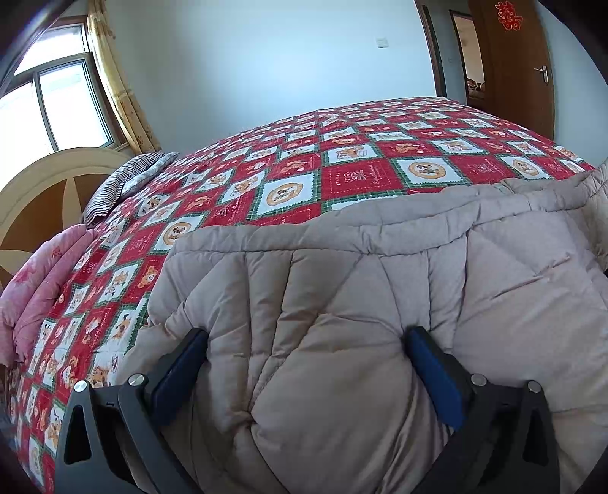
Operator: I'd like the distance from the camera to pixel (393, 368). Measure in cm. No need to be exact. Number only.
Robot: 8
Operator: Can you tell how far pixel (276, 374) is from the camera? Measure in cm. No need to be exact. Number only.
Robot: 8
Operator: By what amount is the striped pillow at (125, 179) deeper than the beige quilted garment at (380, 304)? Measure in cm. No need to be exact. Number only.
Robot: 78
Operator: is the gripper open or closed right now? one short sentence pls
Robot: The gripper is open, with its two fingers spread well apart.
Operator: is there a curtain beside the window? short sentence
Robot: Yes, a yellowish curtain hangs beside the window.
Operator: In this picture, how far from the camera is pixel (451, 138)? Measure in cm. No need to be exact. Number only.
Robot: 35
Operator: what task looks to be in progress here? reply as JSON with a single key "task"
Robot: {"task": "handling a quilted garment on a bed, possibly to fold or arrange it"}
